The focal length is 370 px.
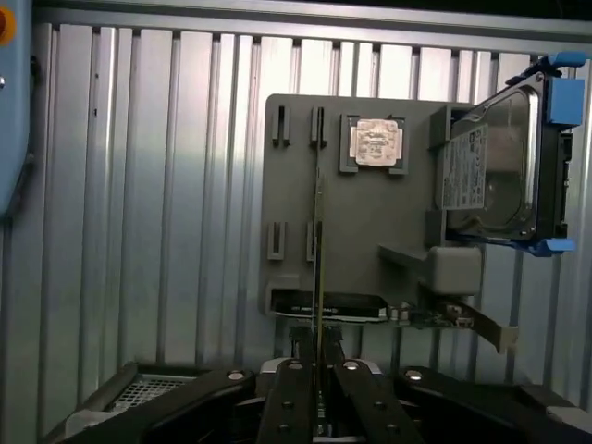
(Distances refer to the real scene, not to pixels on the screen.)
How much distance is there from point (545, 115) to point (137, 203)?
337mm

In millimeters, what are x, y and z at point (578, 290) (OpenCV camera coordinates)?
(292, 66, 371)

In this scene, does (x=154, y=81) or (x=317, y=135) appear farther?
(x=154, y=81)

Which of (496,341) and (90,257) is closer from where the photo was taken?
(496,341)

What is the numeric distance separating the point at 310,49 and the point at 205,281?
252 millimetres

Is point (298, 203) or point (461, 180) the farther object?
point (298, 203)

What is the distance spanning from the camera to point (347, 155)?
341mm

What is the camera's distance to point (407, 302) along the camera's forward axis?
14.05 inches

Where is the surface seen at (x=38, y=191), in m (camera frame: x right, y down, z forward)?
(-0.252, -0.035, 0.353)

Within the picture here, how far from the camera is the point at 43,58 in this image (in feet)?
1.158

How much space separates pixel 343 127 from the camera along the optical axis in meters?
0.340

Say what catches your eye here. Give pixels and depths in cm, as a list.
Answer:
- square silver processor chip (374, 144): 33.8 cm
- hard drive (495, 166): 24.7 cm

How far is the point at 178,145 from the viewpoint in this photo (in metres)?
0.357

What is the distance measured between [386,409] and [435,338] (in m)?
0.319

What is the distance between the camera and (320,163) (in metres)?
0.352

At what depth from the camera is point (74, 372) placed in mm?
356

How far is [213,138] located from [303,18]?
14.9 centimetres

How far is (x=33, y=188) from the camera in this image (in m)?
0.353
